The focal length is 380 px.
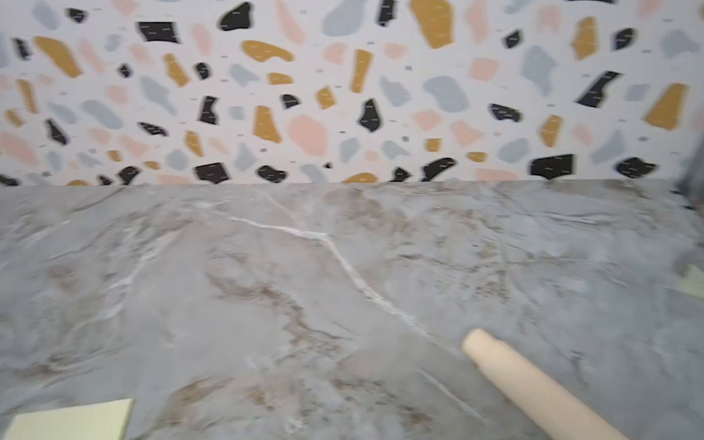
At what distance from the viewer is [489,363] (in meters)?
0.308

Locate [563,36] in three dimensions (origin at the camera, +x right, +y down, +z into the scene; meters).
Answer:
(0.232, -0.187, 0.454)

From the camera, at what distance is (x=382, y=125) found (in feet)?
1.765

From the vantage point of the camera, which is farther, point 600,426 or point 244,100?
point 244,100

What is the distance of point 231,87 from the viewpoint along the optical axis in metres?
0.533

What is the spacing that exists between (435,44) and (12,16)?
550mm

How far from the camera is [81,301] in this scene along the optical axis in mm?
427

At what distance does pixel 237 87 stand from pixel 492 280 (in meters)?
0.399

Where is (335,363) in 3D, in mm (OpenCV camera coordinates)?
(-16, 123, 341)

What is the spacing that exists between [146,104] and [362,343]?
45.6 centimetres

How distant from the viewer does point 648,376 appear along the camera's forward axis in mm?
311

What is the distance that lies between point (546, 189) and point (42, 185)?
81.8cm

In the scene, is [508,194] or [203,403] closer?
[203,403]

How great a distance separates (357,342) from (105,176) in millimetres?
542

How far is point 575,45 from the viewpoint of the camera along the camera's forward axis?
0.457m

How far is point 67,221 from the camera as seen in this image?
0.551 meters

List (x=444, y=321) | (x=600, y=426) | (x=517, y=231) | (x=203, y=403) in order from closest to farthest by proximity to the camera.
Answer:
1. (x=600, y=426)
2. (x=203, y=403)
3. (x=444, y=321)
4. (x=517, y=231)

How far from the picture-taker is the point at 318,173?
59.4 cm

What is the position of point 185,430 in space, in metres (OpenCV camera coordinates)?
(-0.140, 0.166, 0.304)

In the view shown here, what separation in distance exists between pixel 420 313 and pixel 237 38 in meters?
0.385

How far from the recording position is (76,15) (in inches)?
19.66

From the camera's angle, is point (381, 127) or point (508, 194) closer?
point (508, 194)

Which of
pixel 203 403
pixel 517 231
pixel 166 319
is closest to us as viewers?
pixel 203 403
